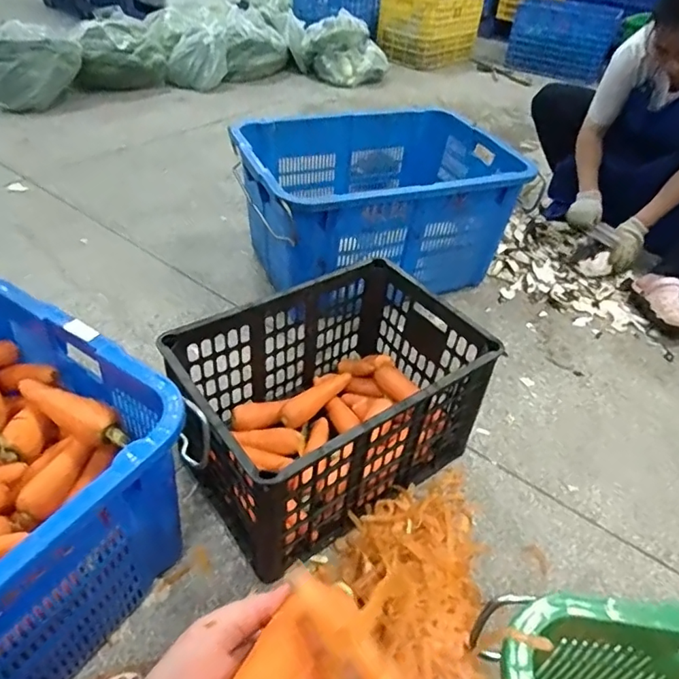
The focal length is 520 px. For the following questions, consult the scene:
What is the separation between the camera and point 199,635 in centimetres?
26.9

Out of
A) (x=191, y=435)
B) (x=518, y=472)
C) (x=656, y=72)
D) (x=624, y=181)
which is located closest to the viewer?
(x=191, y=435)

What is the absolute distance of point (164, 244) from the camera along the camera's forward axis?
1.56 m

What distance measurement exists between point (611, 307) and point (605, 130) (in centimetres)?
54.3

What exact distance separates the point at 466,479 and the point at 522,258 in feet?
2.78

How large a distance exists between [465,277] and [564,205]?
59.5cm

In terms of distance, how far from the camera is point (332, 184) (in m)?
1.61

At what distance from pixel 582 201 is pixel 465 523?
1.12 meters

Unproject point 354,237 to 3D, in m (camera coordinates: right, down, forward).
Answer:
(0.034, -0.234, 1.208)

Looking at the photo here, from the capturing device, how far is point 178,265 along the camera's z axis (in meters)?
1.55

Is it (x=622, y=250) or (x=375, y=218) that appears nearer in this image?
(x=375, y=218)

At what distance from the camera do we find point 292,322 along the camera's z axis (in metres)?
1.02

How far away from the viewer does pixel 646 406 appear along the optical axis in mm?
1215

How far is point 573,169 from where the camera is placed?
1685 mm

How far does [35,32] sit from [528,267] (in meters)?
2.10

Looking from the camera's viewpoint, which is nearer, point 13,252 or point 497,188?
point 497,188

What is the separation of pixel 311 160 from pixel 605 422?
3.433 feet

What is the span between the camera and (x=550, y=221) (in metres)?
1.83

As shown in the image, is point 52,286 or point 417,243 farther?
point 52,286

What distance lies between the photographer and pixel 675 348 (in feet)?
4.55

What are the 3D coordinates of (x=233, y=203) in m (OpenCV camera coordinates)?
(-0.394, -0.505, 1.953)

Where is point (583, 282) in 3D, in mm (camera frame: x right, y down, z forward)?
(725, -171, 1560)

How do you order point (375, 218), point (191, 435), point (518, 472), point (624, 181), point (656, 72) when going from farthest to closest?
point (624, 181) > point (656, 72) > point (375, 218) > point (518, 472) > point (191, 435)
